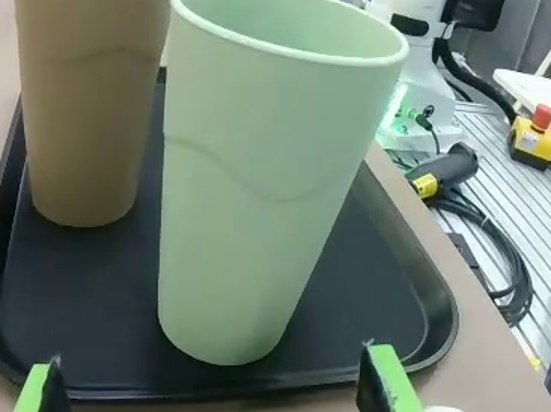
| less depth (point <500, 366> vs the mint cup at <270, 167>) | the mint cup at <270, 167> |
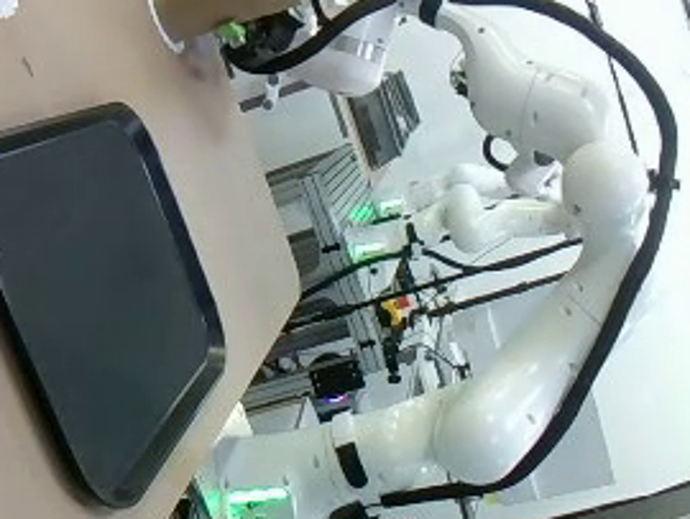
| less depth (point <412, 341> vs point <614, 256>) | point <614, 256> |
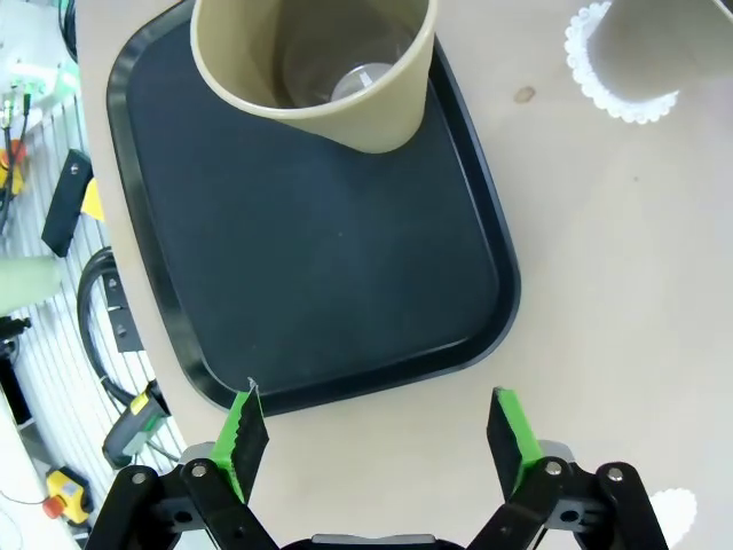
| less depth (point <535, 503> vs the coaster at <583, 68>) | point <535, 503> |
